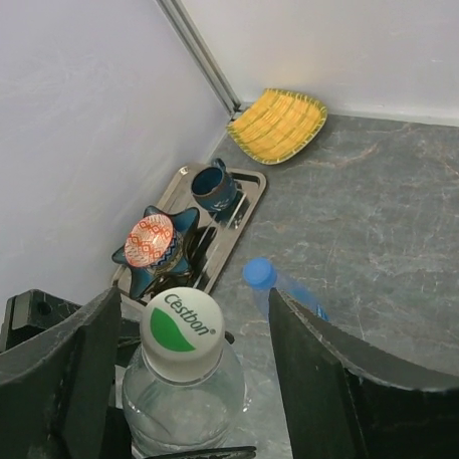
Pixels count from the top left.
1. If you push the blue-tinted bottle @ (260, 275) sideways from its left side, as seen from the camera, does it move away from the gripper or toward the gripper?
Away from the gripper
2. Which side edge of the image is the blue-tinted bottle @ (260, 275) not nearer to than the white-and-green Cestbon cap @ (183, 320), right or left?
Left
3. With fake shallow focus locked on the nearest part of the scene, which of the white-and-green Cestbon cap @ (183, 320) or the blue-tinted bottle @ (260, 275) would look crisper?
The white-and-green Cestbon cap
